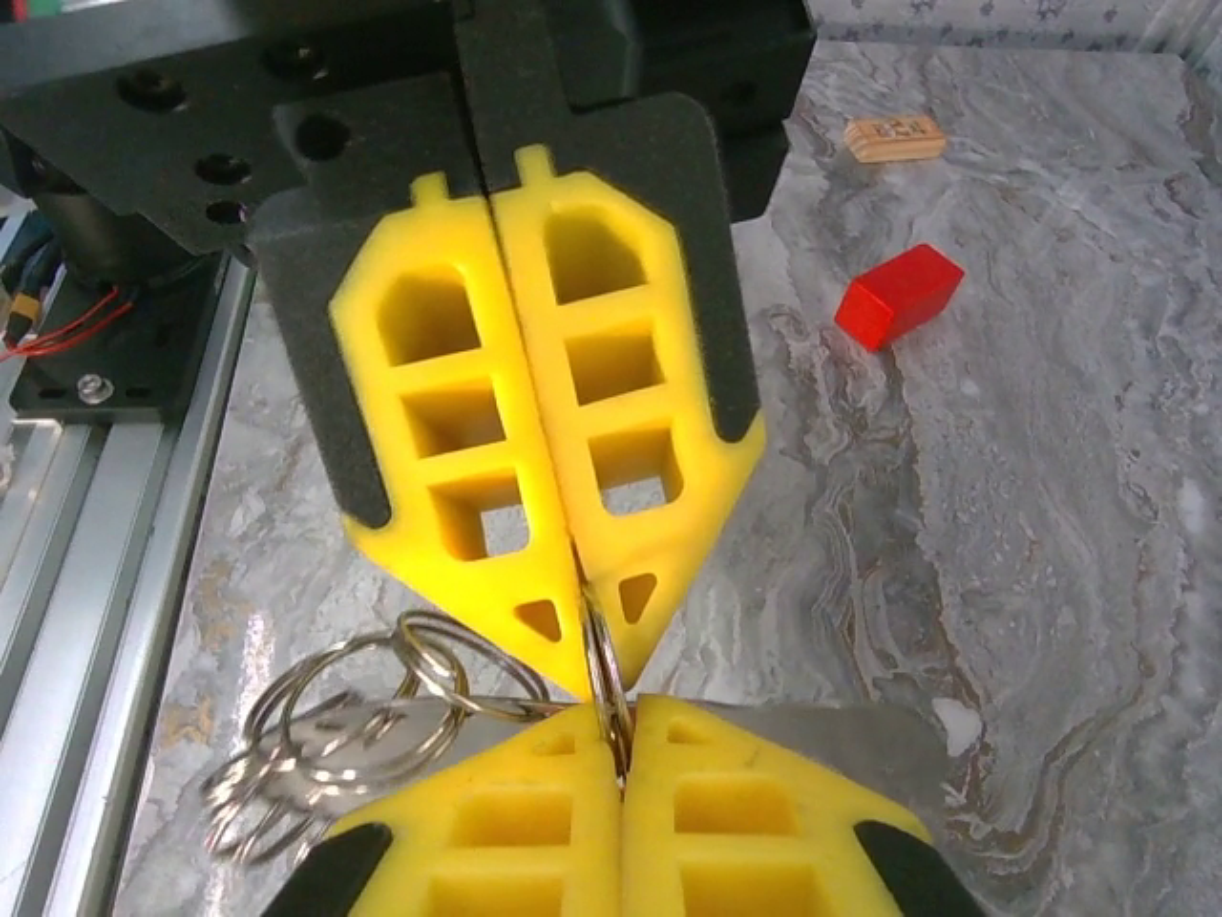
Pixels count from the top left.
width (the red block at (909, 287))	37 millimeters
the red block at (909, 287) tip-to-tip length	69 millimeters
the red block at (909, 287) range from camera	380 millimeters
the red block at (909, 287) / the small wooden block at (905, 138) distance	175 millimeters
